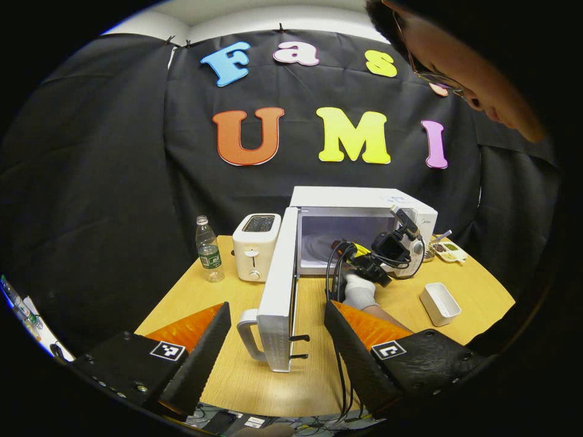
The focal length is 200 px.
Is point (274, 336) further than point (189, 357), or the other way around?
point (274, 336)

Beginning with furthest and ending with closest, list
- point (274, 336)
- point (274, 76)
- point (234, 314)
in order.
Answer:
point (274, 76), point (234, 314), point (274, 336)

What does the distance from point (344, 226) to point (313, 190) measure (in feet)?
0.65

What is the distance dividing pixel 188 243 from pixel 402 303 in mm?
1001

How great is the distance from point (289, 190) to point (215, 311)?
2.556 ft

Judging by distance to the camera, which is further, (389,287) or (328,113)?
(328,113)

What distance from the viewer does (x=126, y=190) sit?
584mm

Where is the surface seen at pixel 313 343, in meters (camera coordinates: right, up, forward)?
(0.051, -0.302, 0.333)

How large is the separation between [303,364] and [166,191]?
3.020 ft

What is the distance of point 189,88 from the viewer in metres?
0.66

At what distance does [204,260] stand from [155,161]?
1.951ft

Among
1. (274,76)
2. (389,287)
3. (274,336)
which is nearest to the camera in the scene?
(274,336)

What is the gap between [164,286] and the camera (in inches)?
31.21

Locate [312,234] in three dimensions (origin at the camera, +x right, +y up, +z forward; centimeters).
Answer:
(7.9, -6.9, 72.3)

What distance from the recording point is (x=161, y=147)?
2.288 feet

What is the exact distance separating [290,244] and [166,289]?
0.91 metres

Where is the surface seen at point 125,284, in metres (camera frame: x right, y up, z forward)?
(-0.755, -0.341, 0.593)

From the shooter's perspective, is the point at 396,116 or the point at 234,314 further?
the point at 396,116

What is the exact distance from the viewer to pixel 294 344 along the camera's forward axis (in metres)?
0.33

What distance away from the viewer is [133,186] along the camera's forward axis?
61.3cm

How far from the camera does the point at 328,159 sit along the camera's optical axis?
84.4 cm

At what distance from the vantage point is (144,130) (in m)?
0.59

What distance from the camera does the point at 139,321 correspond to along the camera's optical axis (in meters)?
0.63
